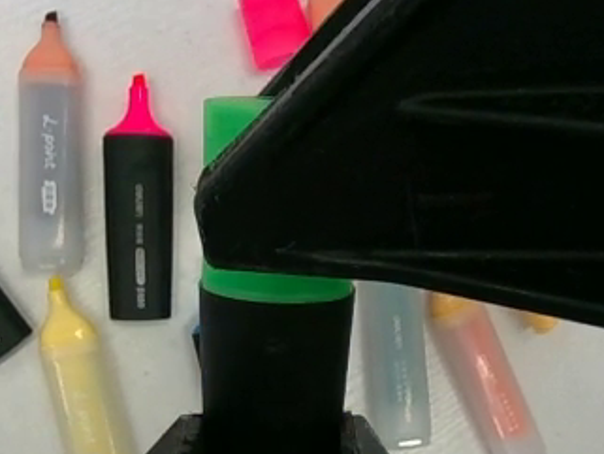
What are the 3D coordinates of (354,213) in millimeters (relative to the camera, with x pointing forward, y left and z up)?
(98, -7, 2)

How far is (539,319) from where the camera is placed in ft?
1.052

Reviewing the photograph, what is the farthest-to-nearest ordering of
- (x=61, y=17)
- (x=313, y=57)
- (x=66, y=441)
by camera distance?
1. (x=61, y=17)
2. (x=66, y=441)
3. (x=313, y=57)

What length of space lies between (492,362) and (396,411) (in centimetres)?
4.8

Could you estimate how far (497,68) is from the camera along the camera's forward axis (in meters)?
0.085

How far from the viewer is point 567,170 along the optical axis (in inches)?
3.38

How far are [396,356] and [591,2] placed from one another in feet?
0.785

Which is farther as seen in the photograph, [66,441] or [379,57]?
[66,441]

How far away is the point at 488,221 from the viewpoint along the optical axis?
0.301 ft

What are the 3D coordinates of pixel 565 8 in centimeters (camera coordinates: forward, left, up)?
(8.0, -2.8, 2.3)

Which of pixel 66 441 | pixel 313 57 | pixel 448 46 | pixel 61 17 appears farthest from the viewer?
pixel 61 17

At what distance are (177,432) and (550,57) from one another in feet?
0.289

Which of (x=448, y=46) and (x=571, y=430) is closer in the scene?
(x=448, y=46)

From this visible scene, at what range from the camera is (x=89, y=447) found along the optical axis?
271 mm

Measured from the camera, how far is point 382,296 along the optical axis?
310mm

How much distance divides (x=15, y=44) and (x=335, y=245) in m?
0.249

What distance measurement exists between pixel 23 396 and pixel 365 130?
0.235 metres

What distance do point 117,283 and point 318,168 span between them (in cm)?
20.6

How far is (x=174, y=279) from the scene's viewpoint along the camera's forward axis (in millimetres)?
302

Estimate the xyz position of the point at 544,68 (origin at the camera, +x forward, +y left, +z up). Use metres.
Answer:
(0.083, -0.027, 0.017)

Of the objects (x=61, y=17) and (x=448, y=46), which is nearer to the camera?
(x=448, y=46)

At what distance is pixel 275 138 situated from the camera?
0.321ft

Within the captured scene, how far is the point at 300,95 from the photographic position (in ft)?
0.311
